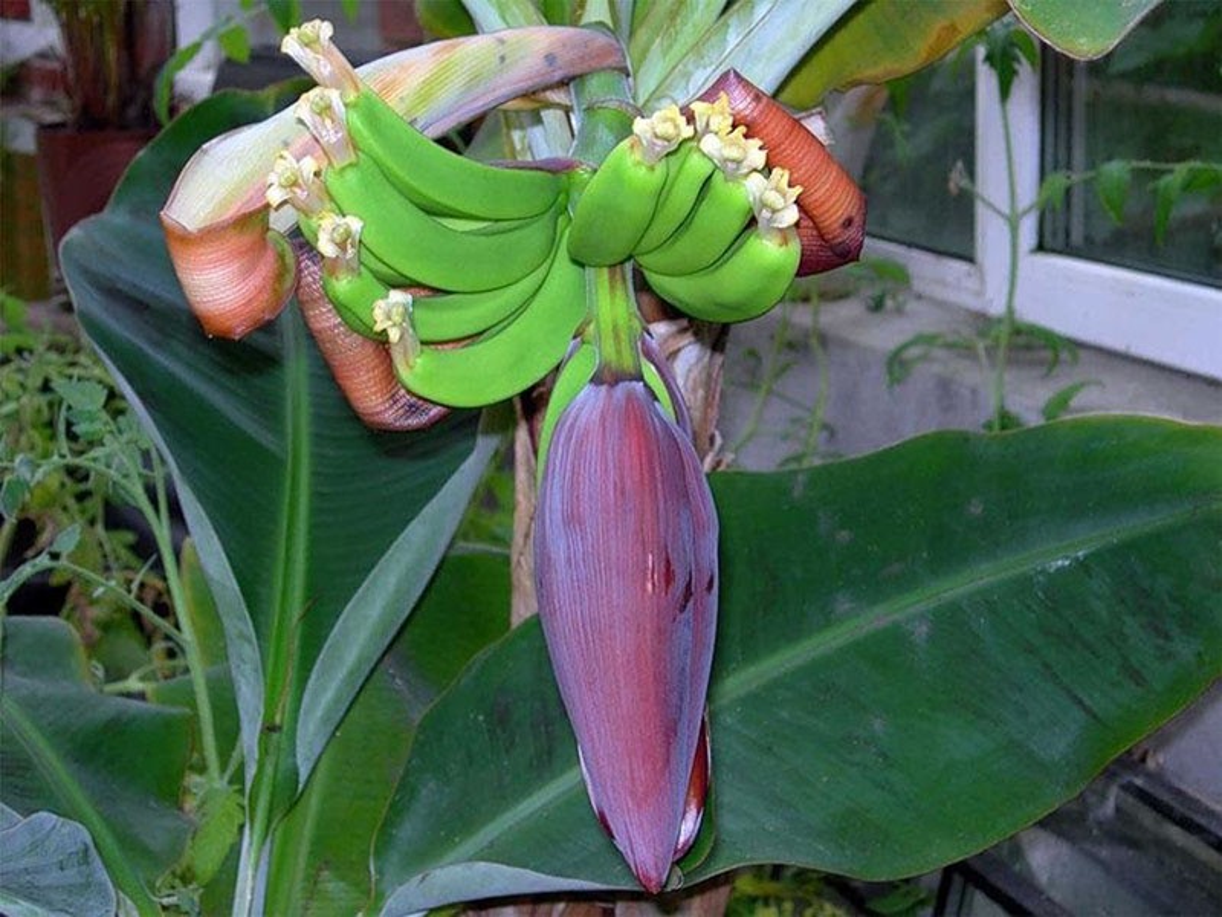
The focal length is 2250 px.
Operator: Depth reading at the cluster of green bananas at (429, 242)?
Robot: It's 37.7 in away.
Operator: Say which is more distant from the camera: the banana inflorescence at (524, 242) or the drooping leaf at (257, 447).
Robot: The drooping leaf is farther.
Operator: I'd like to know the distance between the cluster of green bananas at (429, 242) and the banana inflorescence at (524, 242).
Robot: It comes to 2.3 in.
Operator: Whats the length of the cluster of green bananas at (429, 242)
Robot: 7.1 in, roughly.
